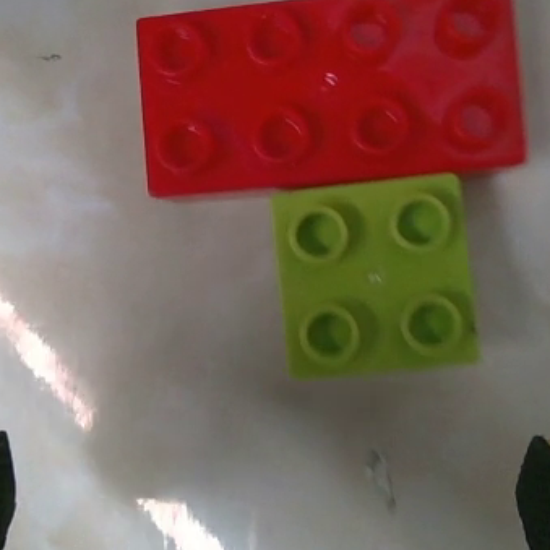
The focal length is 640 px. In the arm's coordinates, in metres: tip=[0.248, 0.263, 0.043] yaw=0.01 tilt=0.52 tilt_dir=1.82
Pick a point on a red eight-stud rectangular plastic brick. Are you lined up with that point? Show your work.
Red eight-stud rectangular plastic brick: pixel (333, 83)
Spot straight below the gripper: (285, 419)
Error right in the image ≈ 0.011 m
Error up in the image ≈ 0.061 m
Image right, in the arm's axes = (cos(yaw), sin(yaw)) = (cos(0.01), sin(0.01)) = (1.000, 0.010)
Image up, in the arm's axes = (-sin(yaw), cos(yaw)) = (-0.010, 1.000)
Move = error right × image right + error up × image up = 0.011 × (1.000, 0.010) + 0.061 × (-0.010, 1.000) = (0.010, 0.061) m
New position = tip + move = (0.248, 0.263) + (0.010, 0.061) = (0.258, 0.324) m
Length of the move = √(0.010² + 0.061²) = 0.062 m
Lined up (within 0.02 m)? 0.062 ≥ 0.02, so no
